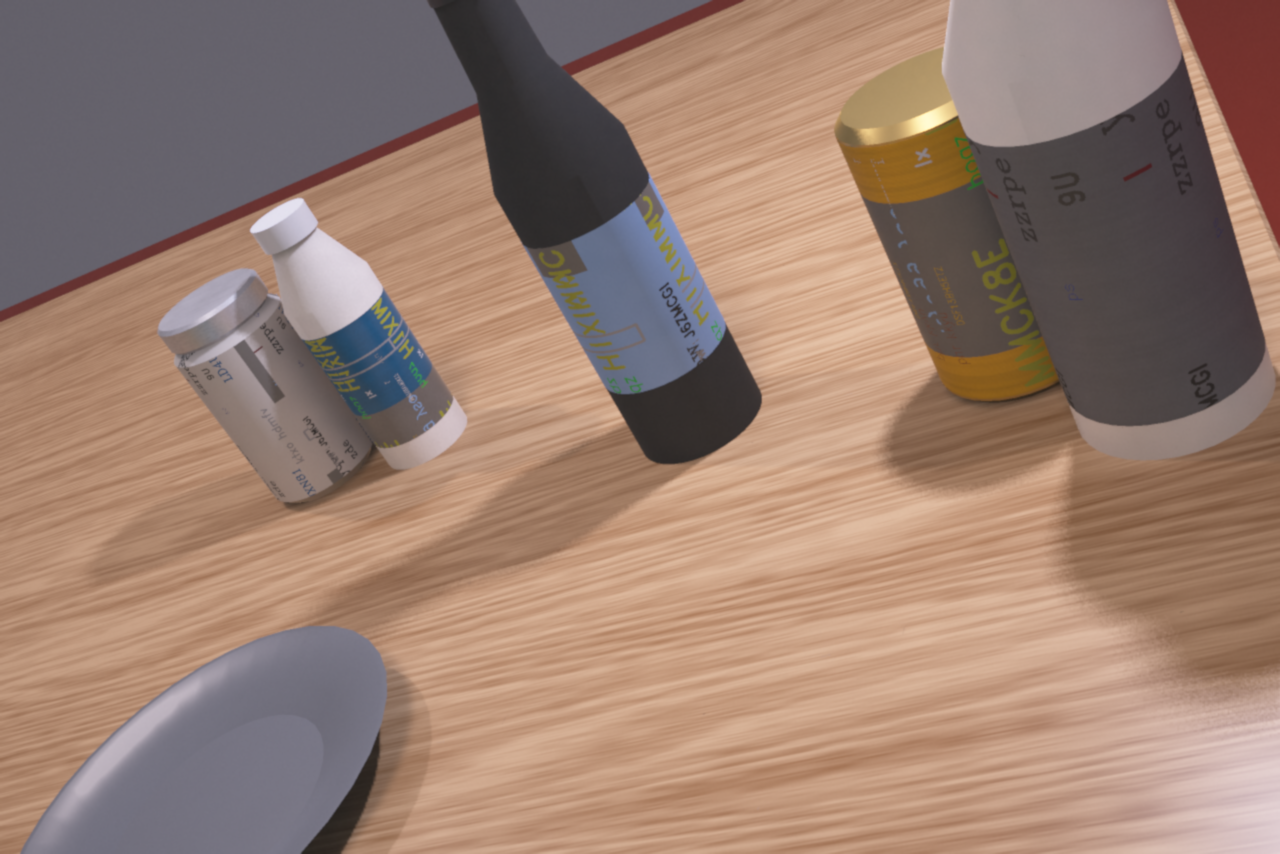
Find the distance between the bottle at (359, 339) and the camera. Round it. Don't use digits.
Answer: Sixty-eight centimetres.
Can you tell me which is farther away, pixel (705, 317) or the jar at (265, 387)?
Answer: The jar at (265, 387).
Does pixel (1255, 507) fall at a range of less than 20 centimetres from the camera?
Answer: No.
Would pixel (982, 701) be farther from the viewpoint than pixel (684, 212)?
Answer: No.
